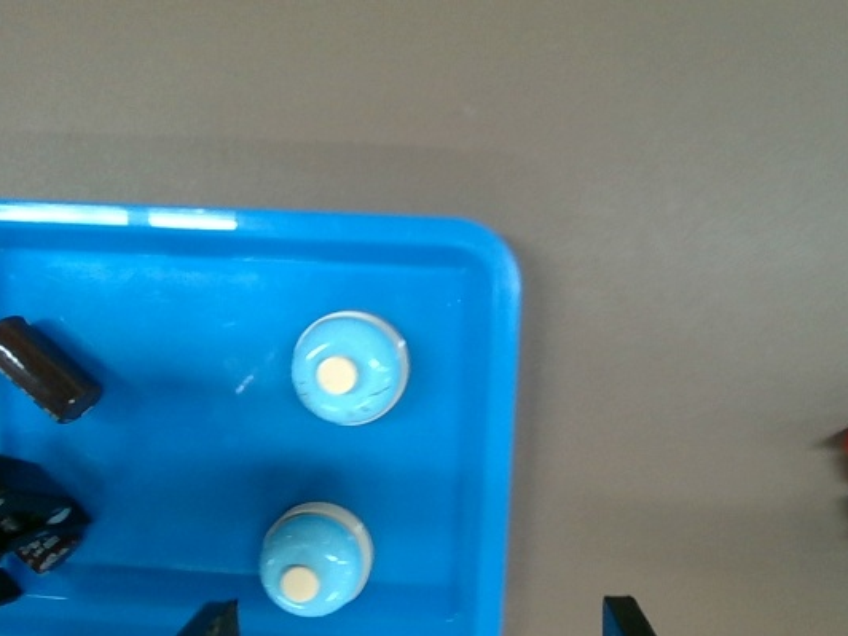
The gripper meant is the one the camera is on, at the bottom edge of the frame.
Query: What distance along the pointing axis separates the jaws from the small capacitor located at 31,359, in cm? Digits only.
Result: 18.1
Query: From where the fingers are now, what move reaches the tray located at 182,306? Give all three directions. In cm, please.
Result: left by 14.9, up by 8.2, forward by 20.5
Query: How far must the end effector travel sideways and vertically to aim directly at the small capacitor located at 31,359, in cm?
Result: left by 22.3, up by 5.4
